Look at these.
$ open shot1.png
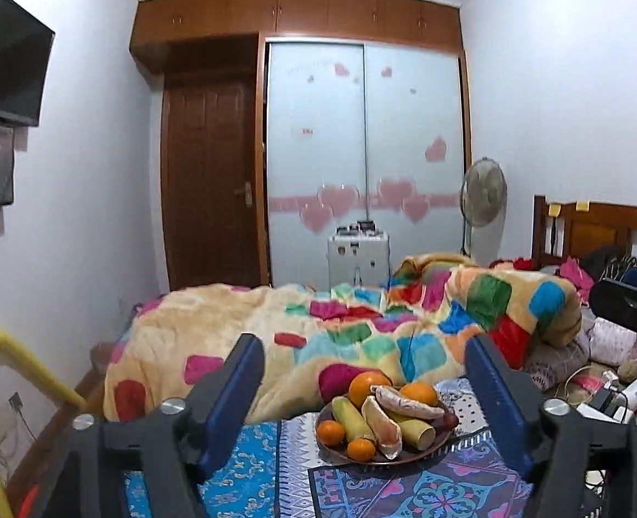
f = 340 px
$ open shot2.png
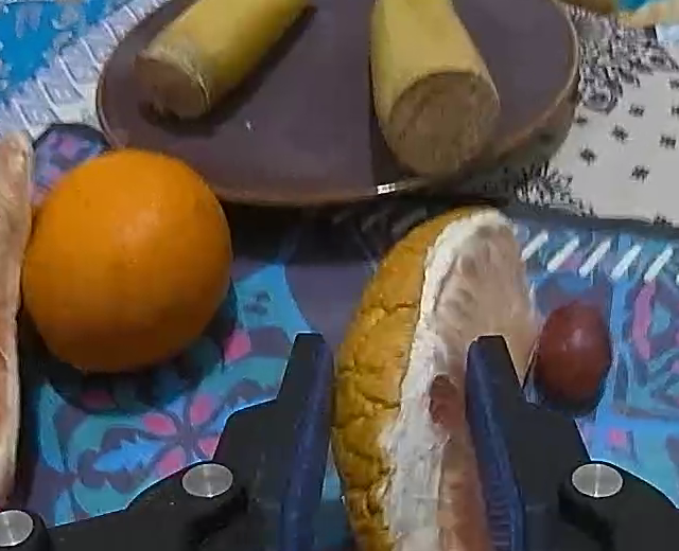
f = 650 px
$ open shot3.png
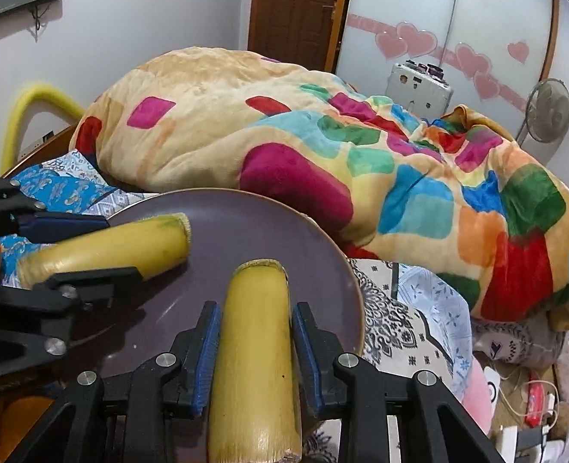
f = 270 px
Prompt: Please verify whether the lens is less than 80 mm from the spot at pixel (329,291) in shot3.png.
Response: No

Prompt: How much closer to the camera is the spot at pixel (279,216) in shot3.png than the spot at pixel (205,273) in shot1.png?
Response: 2640 mm

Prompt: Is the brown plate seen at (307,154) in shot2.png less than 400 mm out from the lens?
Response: Yes

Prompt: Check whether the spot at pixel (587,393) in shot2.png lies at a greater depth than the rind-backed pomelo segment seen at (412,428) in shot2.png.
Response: Yes

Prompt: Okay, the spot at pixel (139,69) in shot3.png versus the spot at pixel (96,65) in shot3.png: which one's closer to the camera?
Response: The spot at pixel (139,69) in shot3.png

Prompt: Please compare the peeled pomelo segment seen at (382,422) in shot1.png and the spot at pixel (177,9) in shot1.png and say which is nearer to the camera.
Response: The peeled pomelo segment seen at (382,422) in shot1.png

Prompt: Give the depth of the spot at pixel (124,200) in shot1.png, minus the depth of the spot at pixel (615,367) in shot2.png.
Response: 1965 mm

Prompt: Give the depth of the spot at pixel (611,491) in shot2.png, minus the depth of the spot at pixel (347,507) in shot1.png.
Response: -228 mm

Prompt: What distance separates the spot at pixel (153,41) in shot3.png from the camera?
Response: 1203 mm

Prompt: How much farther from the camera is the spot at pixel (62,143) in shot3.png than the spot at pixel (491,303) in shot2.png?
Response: 359 mm

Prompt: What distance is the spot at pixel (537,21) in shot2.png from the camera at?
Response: 246 mm

